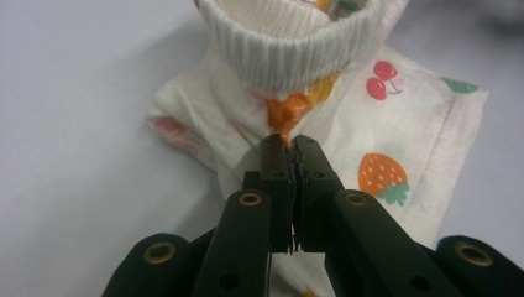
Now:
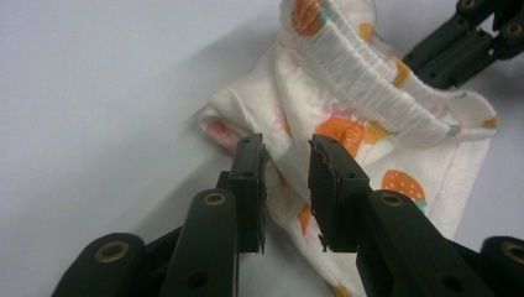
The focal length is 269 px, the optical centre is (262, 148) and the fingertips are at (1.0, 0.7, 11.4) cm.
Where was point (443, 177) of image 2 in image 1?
[428, 156]
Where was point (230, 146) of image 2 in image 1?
[181, 143]
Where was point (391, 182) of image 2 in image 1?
[369, 167]
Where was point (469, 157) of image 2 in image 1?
[459, 130]
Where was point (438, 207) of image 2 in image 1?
[422, 190]
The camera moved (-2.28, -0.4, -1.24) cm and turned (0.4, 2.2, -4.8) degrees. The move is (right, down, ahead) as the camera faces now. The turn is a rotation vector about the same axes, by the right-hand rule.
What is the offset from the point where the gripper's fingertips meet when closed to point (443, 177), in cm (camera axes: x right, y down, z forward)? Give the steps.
In image 1: (428, 156)
Lens distortion: small
Corrected for the turn = (428, 156) rotated by (-0.4, -2.2, 4.8) degrees = (413, 171)
Disparity in x = 413 - 443 = -30 px
Pixels from centre = 413 - 262 = 151 px
Depth = (focal length * move right - pixels from centre * move ahead) / disparity = (269 * (-2.28) - 151 * (-1.24)) / (-30) = (-613.32 - (-187.24)) / (-30) = -426.08 / (-30) = 14.2 cm
Right of the camera = (x - centre x) * depth / focal length = (443 - 262) * 14.2 / 269 = 9.6 cm
Down from the camera = (y - centre y) * depth / focal length = (177 - 148) * 14.2 / 269 = 1.5 cm
Offset = (right, down, depth) - fingertips = (9.6, 1.5, 14.2) - (1.0, 0.7, 11.4) = (8.6, 0.8, 2.8) cm
Between the fingers? no
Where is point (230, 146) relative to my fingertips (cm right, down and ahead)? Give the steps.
In image 1: (181, 143)
Lens distortion: small
Corrected for the turn = (181, 143) rotated by (-0.4, -2.2, 4.8) degrees = (170, 138)
Disparity in x = 170 - 230 = -60 px
Pixels from centre = 170 - 262 = -92 px
Depth = (focal length * move right - pixels from centre * move ahead) / disparity = (269 * (-2.28) - (-92) * (-1.24)) / (-60) = (-613.32 - 114.08) / (-60) = -727.4 / (-60) = 12.1 cm
Right of the camera = (x - centre x) * depth / focal length = (230 - 262) * 12.1 / 269 = -1.4 cm
Down from the camera = (y - centre y) * depth / focal length = (146 - 148) * 12.1 / 269 = -0.1 cm
Offset = (right, down, depth) - fingertips = (-1.4, -0.1, 12.1) - (1.0, 0.7, 11.4) = (-2.4, -0.8, 0.7) cm
Between the fingers? maybe
